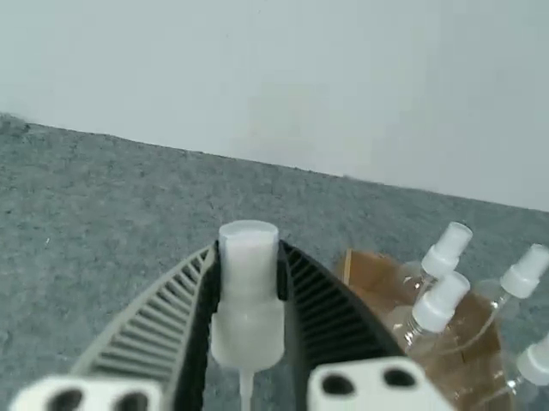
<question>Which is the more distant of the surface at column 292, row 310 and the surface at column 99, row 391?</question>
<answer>surface at column 292, row 310</answer>
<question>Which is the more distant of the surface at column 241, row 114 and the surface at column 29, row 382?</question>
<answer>surface at column 241, row 114</answer>
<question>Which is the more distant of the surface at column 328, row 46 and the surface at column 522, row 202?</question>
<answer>surface at column 522, row 202</answer>
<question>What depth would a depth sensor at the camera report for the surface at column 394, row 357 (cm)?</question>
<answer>7.9</answer>
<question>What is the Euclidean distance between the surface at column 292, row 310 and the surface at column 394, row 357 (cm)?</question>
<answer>3.1</answer>
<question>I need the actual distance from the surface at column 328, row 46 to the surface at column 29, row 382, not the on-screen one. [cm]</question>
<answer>45.0</answer>
